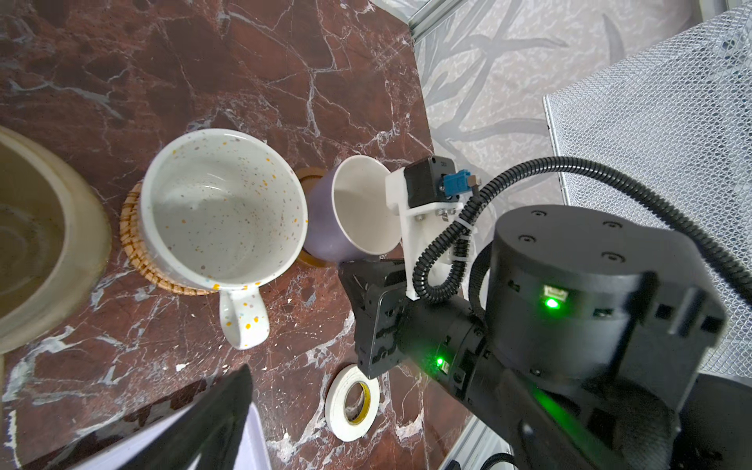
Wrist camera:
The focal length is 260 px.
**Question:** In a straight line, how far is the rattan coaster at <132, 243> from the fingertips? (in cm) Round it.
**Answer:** 21

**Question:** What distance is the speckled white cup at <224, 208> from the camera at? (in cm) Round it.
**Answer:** 23

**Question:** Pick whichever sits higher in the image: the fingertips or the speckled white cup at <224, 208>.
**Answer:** the speckled white cup at <224, 208>

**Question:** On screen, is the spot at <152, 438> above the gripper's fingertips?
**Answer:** no

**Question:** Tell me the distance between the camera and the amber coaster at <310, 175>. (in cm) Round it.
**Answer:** 30

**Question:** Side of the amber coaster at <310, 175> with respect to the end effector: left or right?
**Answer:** left

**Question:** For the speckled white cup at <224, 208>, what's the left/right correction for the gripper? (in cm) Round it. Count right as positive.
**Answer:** -13

